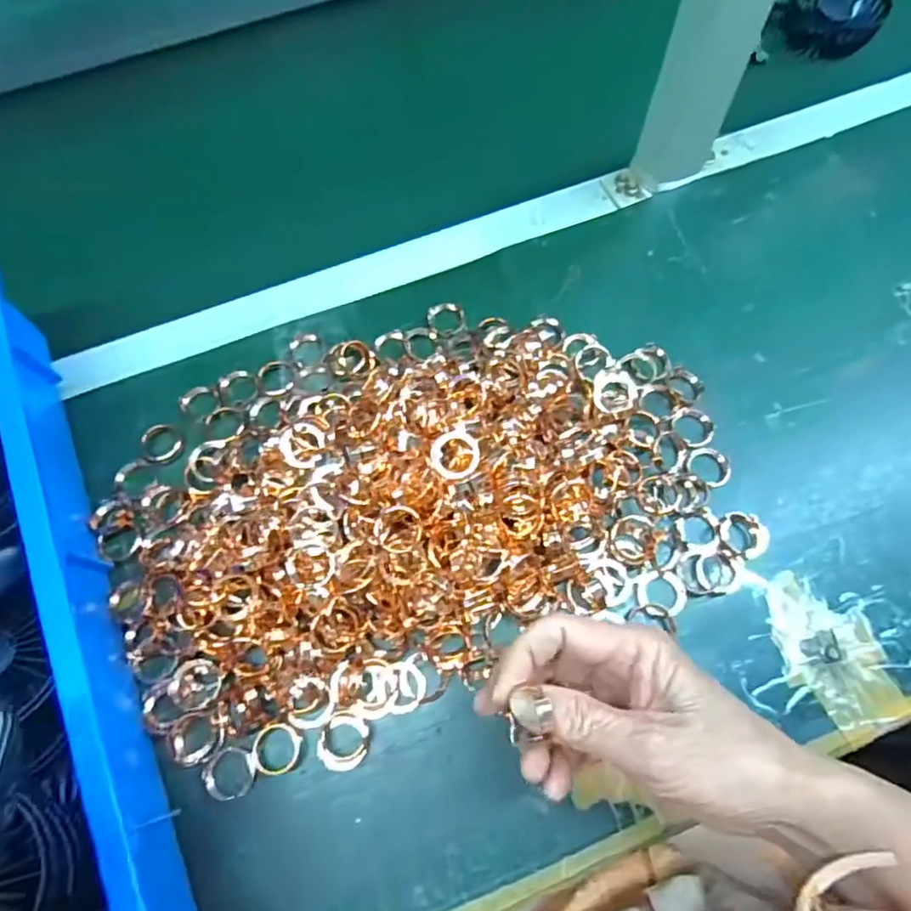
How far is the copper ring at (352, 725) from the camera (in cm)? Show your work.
Edges: (343, 711), (343, 772)
Actual span ≈ 3.5 cm
Apparent span = 772 - 711 = 61 px
Focal length ≈ 590 px
Distance from the camera = focal length · actual span / apparent span = 590 · 3.5 / 61 = 33.9 cm
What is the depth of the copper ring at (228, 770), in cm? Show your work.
Edges: (229, 745), (228, 801)
Actual span ≈ 3.1 cm
Apparent span = √((229 - 228)² + (801 - 745)²) = 56 px
Distance from the camera = focal length · actual span / apparent span = 590 · 3.1 / 56 = 32.7 cm
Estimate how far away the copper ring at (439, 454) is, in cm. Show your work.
Edges: (457, 426), (456, 480)
Actual span ≈ 3.2 cm
Apparent span = √((457 - 456)² + (480 - 426)²) = 54 px
Distance from the camera = focal length · actual span / apparent span = 590 · 3.2 / 54 = 35.0 cm
